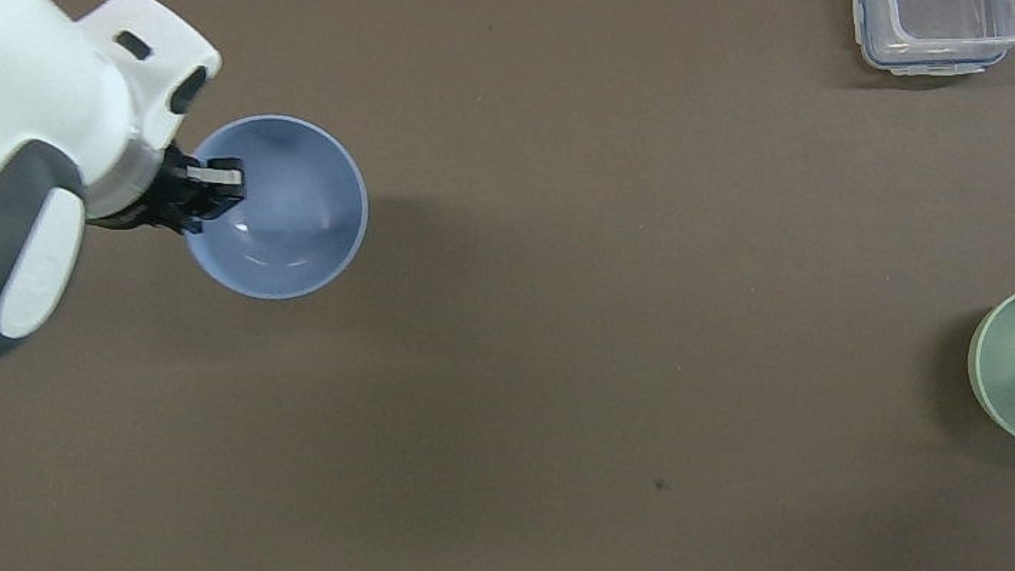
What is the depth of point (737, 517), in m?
0.835
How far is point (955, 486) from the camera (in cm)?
83.9
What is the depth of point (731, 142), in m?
0.871
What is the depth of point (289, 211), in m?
0.768
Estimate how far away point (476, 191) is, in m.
0.862
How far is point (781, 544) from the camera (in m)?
0.831
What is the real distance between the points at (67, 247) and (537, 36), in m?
0.532
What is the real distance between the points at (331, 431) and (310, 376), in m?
0.051
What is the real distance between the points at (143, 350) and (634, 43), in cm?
51.0
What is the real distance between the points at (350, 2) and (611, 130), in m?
0.263
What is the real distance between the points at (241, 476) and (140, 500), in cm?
8.9
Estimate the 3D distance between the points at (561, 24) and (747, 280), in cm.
28.0
